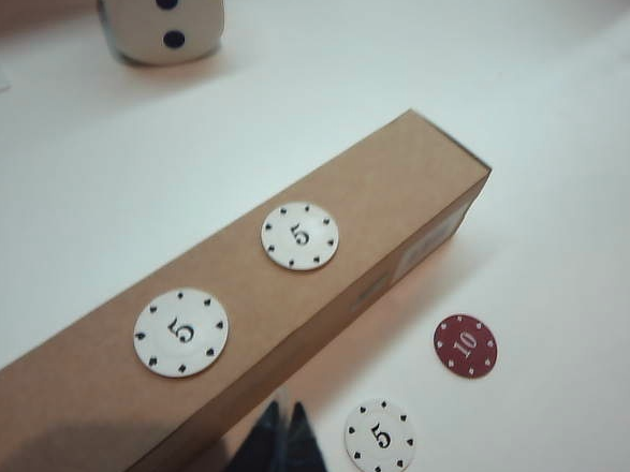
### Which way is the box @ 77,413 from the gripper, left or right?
left

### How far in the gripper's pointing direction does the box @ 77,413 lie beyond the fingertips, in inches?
2.5 in

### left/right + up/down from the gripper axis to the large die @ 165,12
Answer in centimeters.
left 11.1 cm / up 4.5 cm

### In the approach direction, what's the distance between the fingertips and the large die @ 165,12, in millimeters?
313 mm

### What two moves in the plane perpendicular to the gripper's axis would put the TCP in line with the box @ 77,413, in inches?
left 3.5 in / down 2.9 in

